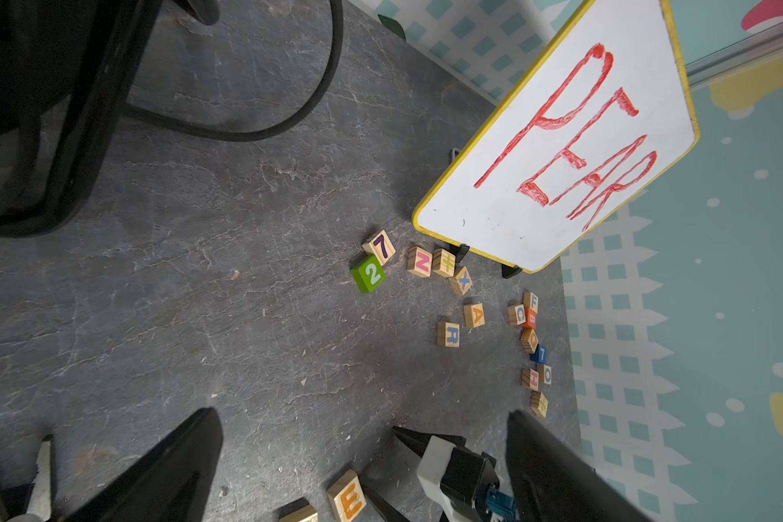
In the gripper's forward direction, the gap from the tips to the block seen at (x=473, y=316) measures 288 millimeters.
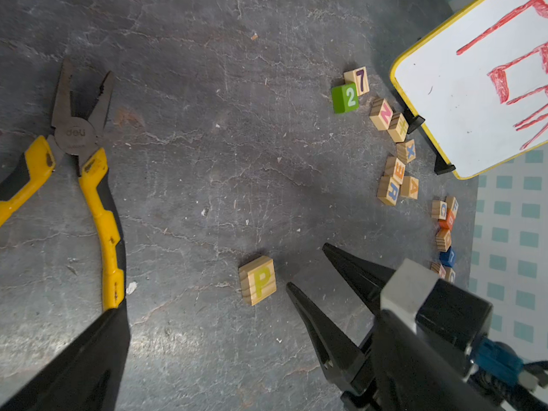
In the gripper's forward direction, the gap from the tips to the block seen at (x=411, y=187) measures 317 millimeters.
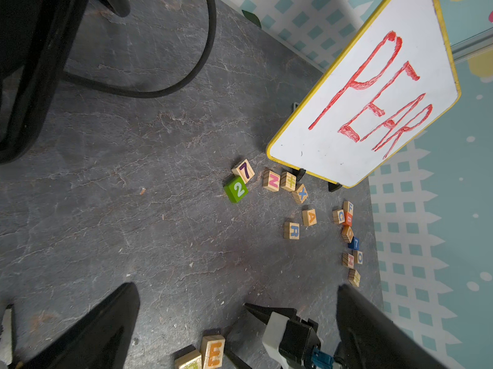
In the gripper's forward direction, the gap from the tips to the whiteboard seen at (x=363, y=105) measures 301 millimeters.
